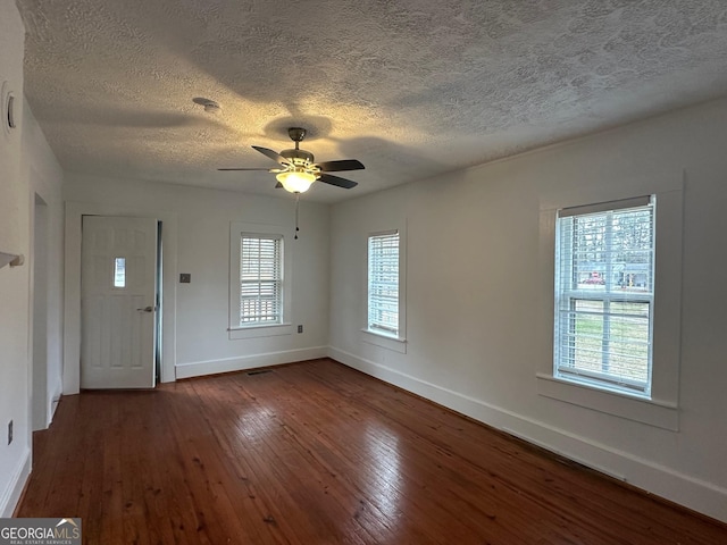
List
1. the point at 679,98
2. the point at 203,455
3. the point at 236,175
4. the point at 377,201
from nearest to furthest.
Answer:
the point at 679,98 < the point at 203,455 < the point at 236,175 < the point at 377,201

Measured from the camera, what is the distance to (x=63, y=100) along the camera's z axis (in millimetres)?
2338

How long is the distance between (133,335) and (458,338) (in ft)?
12.2

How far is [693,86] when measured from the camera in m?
2.09

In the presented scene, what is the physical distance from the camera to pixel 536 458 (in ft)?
9.62

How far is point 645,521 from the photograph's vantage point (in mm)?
2199

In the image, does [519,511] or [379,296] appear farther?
[379,296]

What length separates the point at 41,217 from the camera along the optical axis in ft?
10.9

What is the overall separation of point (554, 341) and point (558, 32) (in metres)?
2.27

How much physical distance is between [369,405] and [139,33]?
3592 millimetres

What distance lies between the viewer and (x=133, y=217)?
4328 millimetres

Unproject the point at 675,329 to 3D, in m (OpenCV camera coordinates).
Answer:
(2.01, 0.37, 2.38)

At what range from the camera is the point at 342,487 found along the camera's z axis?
2.48 meters

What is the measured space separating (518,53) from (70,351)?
16.5ft

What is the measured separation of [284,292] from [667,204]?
4.58 metres

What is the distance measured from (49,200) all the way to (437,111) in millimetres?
3454

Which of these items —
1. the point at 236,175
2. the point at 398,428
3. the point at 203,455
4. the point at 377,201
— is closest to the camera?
the point at 203,455

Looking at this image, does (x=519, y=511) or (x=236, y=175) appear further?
(x=236, y=175)

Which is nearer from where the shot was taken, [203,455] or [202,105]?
[202,105]

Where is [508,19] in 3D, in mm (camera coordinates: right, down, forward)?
(613, -1070, 1562)

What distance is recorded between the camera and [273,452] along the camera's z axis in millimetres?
2938

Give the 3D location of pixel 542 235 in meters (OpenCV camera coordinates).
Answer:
(1.51, -0.31, 3.12)

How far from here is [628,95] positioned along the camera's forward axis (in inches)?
86.6
